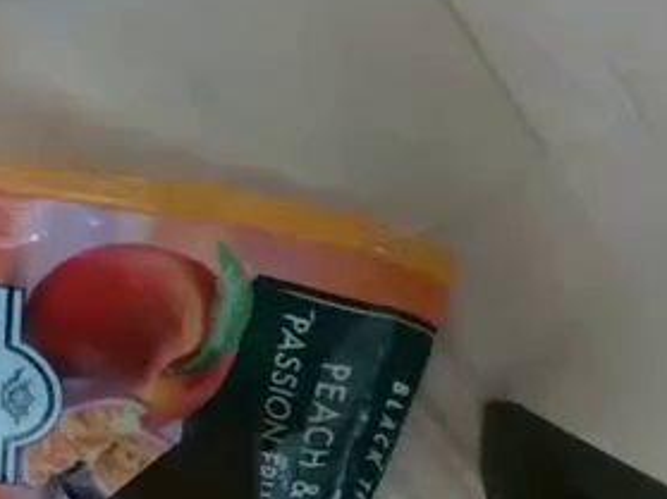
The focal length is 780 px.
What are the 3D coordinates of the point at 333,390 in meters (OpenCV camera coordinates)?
(0.000, 0.019, 0.104)

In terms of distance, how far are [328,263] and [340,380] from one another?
1.7 cm

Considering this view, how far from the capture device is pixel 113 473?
10.7 cm

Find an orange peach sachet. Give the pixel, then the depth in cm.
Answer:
[127,397], 10.2 cm

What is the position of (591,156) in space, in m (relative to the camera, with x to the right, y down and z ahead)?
(0.030, -0.011, 0.093)

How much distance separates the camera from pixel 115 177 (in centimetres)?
9.5

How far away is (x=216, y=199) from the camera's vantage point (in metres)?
0.095

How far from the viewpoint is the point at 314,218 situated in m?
0.096

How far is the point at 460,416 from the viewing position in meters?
0.107

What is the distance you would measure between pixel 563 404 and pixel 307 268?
0.040 meters

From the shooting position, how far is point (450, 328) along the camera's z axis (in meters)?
0.102

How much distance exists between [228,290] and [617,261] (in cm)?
4.9

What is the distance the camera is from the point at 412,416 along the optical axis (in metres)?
0.107

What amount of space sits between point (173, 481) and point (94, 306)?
0.098 ft

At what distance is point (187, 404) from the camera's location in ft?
0.340
